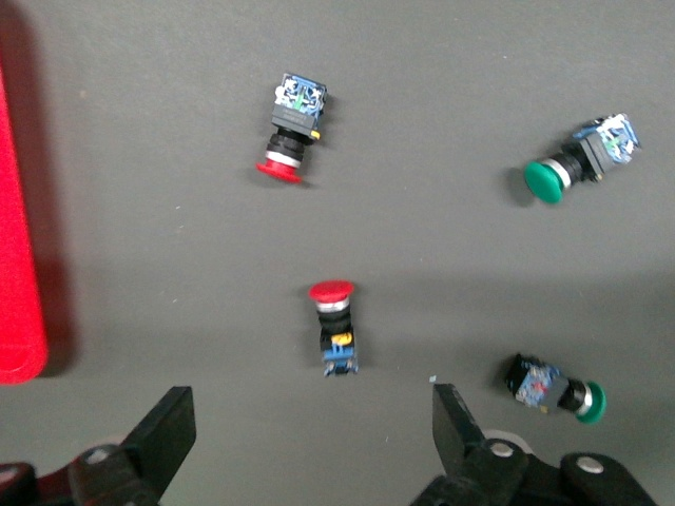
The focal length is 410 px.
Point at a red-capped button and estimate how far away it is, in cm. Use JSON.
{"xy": [333, 290], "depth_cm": 34.9}
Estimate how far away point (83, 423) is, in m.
0.408
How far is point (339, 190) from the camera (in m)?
0.351
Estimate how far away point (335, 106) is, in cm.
33.5
